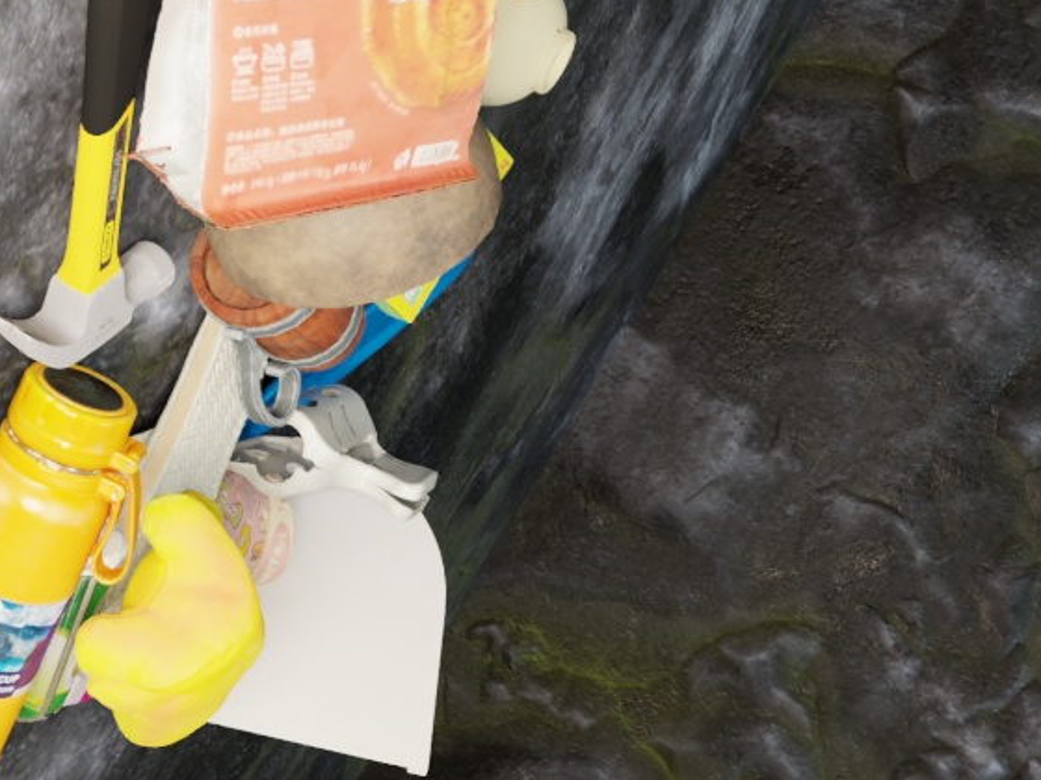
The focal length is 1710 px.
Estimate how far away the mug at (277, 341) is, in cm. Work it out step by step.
Opposite edges: (189, 257), (358, 340)
Real span ≈ 11.2 cm
Span in the image = √((358 - 189)² + (340 - 257)²) = 188 px
Depth = focal length × real span / span in the image = 1710 × 11.2 / 188 = 101.9 cm
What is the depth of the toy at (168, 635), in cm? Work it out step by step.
Opposite edges: (228, 531), (121, 733)
Real span ≈ 13.3 cm
Span in the image = √((228 - 121)² + (733 - 531)²) = 229 px
Depth = focal length × real span / span in the image = 1710 × 13.3 / 229 = 99.3 cm
